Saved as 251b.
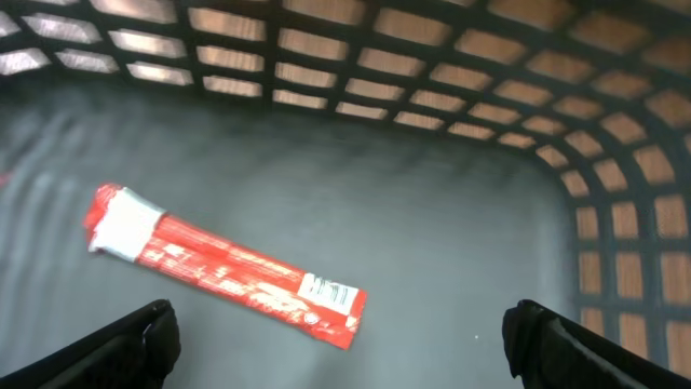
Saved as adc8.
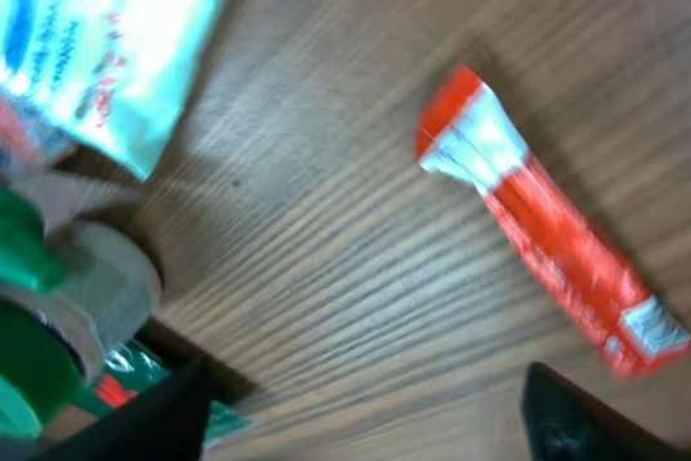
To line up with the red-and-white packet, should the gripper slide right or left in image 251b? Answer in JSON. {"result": "left"}
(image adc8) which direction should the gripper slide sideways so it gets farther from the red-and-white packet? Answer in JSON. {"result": "left"}
